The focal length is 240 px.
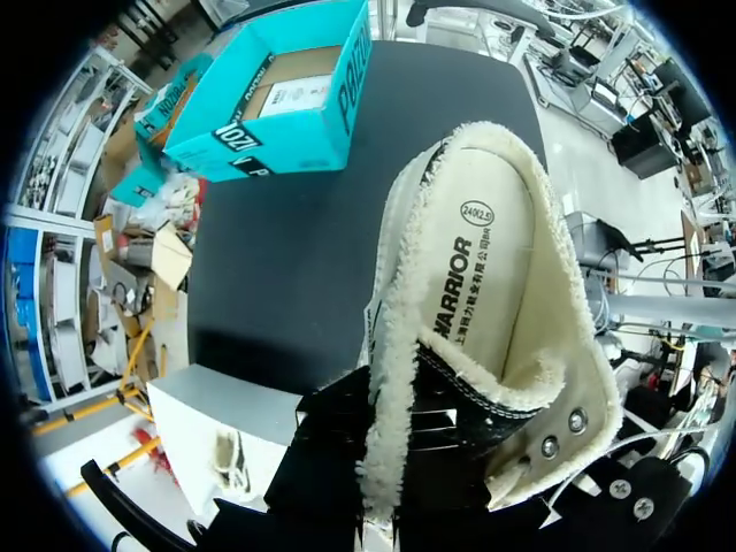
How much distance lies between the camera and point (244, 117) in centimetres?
37.7

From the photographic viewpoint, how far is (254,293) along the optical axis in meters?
0.371

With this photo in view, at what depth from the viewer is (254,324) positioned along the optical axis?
370mm

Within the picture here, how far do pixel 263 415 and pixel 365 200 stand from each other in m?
0.360

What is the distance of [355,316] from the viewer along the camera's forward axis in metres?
0.367

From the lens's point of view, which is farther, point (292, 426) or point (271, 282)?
point (271, 282)

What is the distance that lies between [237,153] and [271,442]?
40.4 centimetres

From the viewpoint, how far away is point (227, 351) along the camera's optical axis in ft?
1.213

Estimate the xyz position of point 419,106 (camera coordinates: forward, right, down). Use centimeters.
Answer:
(37.5, 8.5, -34.2)

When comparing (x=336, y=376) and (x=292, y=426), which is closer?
(x=292, y=426)

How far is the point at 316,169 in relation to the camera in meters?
0.370

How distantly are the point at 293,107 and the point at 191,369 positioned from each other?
55.6 cm

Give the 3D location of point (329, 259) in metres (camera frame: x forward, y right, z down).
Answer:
(0.370, -0.070, -0.036)

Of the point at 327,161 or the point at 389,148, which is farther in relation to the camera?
the point at 389,148

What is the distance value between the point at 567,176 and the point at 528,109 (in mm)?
1167

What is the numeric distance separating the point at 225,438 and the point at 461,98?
717 mm

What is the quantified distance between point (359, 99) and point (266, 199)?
0.855 ft

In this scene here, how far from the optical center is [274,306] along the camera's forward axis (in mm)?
370

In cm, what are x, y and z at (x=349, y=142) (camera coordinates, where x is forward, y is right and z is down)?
(35.8, -4.4, -23.7)

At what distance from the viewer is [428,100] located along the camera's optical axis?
376 mm

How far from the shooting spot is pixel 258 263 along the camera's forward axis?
1.219 ft
